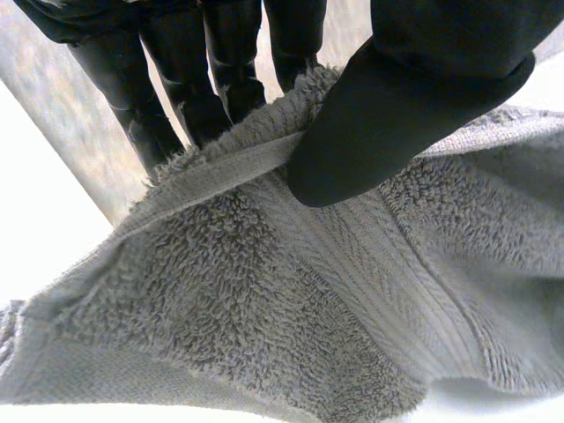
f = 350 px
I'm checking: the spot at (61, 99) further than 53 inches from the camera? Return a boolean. False
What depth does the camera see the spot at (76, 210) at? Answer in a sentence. Relative to the camera, the spot at (76, 210) sits at a depth of 25.5 inches.
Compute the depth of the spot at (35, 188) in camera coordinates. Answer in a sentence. The estimated depth of the spot at (35, 188) from the camera is 24.3 inches.
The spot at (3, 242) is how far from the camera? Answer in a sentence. The spot at (3, 242) lies at roughly 22.9 inches from the camera.
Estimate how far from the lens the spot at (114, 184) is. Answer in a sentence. The picture puts the spot at (114, 184) at a depth of 27.0 inches.
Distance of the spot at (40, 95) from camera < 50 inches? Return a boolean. True
